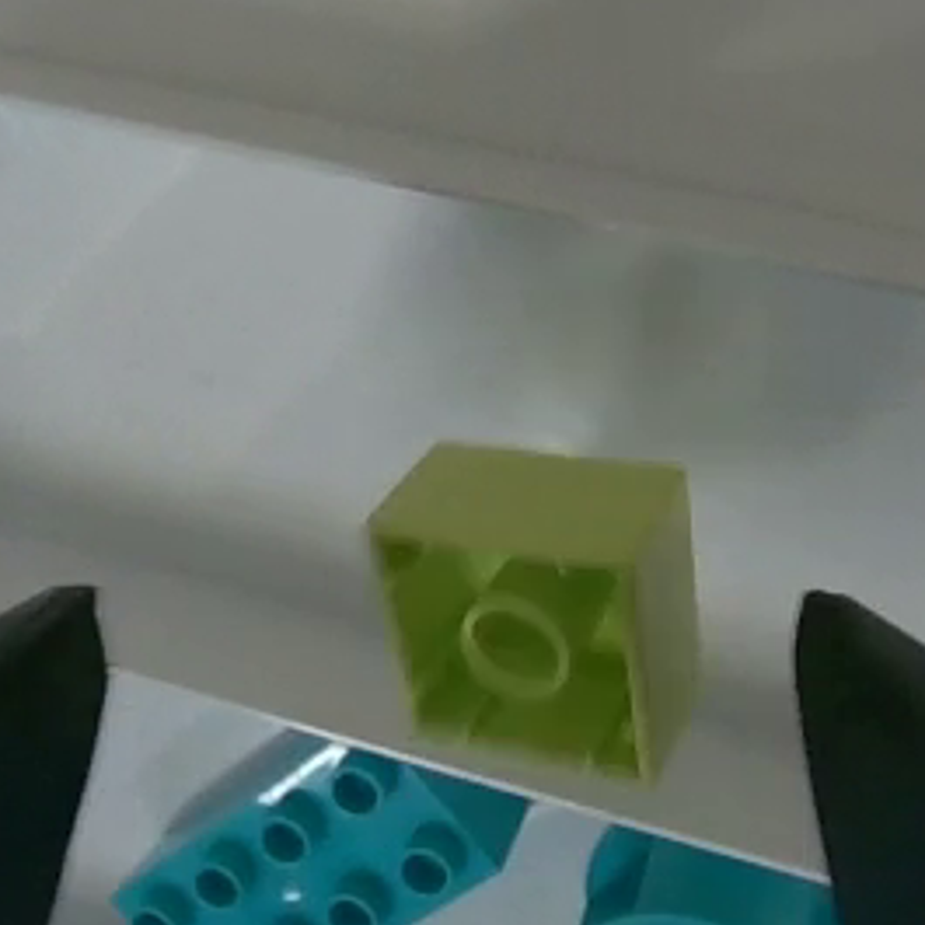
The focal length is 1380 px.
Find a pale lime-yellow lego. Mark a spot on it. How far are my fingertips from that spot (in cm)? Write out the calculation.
Where the fingertips would meet: pixel (444, 624), depth: about 14.9 cm
Pale lime-yellow lego: pixel (532, 570), depth: about 15.2 cm
Forward = object depth - fingertip depth = 15.2 - 14.9 = 0.3 cm
Right of the fingertips: about 1.0 cm
Down from the fingertips: about -0.5 cm
Straight-line distance = sqrt(forward^2 + right^2 + down^2) = sqrt(0.3^2 + 1.0^2 + (-0.5)^2) = 1.2 cm
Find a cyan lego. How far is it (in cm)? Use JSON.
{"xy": [315, 849], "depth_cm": 21.1}
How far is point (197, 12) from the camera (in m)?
0.200
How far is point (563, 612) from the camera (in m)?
0.151
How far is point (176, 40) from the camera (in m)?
0.202
